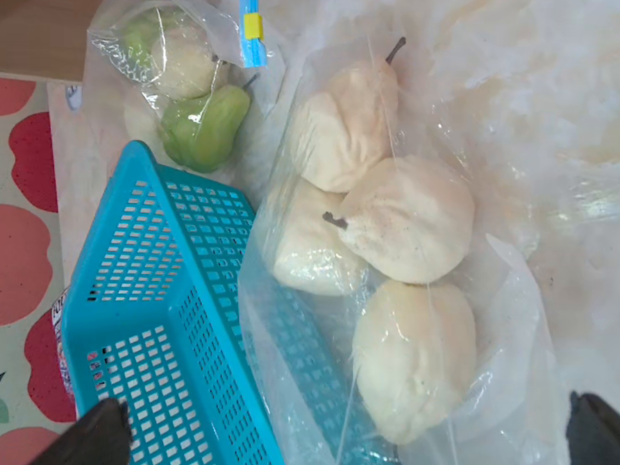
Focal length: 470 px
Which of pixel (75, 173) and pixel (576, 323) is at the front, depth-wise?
pixel (576, 323)
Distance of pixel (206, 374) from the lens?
53.0 centimeters
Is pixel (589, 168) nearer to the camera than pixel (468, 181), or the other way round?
pixel (589, 168)
